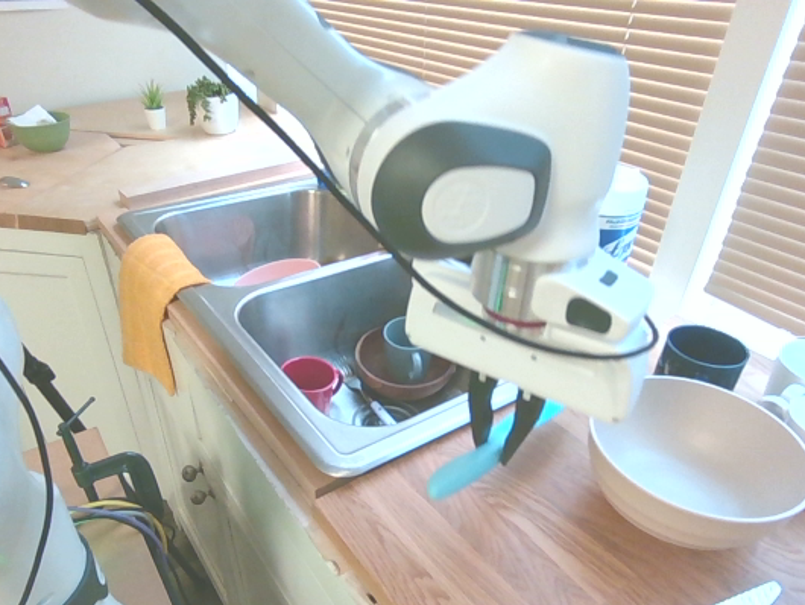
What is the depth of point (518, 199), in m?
0.351
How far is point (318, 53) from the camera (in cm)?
39.4
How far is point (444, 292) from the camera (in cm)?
49.1
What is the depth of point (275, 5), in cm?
36.6
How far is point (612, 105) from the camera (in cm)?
35.1
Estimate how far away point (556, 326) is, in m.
0.428
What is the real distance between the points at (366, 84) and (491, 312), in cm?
18.6
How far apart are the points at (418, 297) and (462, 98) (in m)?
0.194
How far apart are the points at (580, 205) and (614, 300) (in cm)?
6.8
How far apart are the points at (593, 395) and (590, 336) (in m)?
0.055
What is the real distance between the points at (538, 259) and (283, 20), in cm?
22.2
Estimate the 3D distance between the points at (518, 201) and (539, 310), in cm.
9.4
